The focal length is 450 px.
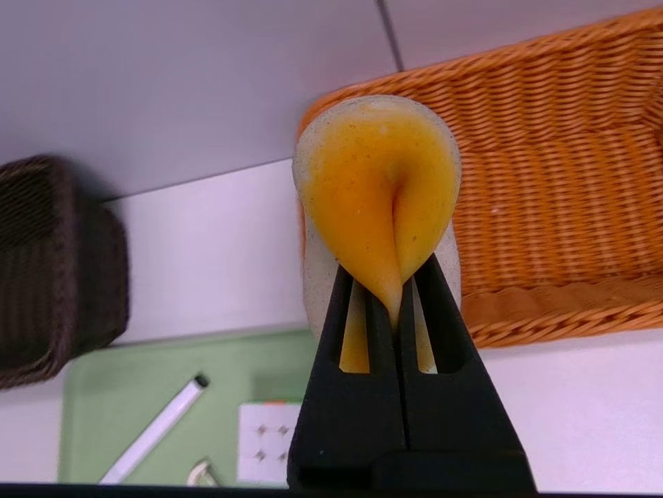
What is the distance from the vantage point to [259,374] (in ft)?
1.305

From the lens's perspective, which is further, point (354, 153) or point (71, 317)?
point (71, 317)

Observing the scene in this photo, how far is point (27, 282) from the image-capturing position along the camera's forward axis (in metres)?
0.500

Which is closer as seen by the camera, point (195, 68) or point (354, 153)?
point (354, 153)

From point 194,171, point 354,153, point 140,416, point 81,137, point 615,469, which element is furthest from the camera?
point 194,171

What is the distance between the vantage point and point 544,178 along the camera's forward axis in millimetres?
355

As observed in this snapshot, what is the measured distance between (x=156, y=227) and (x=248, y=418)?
251mm

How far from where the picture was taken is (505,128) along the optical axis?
0.354 metres

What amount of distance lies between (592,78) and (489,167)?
0.313 feet

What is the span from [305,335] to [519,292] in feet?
0.590

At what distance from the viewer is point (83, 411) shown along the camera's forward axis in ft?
1.464

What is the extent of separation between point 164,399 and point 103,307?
10.2 centimetres

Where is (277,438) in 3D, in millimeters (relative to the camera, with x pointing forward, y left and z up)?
(325, 39, -137)

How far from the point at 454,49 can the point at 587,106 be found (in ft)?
0.374

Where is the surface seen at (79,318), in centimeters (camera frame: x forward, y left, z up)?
(37.0, 20.7, -5.7)

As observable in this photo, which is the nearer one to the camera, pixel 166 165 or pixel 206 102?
pixel 206 102

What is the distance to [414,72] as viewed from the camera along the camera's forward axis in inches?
13.03

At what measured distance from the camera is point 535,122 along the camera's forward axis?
34.9cm

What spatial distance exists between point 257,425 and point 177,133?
0.255 metres

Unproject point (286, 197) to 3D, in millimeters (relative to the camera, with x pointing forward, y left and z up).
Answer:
(445, 44, 51)

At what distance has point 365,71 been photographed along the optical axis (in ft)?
1.108

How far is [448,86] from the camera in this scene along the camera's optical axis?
32.7 cm

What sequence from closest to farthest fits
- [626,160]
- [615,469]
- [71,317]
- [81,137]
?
[615,469]
[626,160]
[71,317]
[81,137]
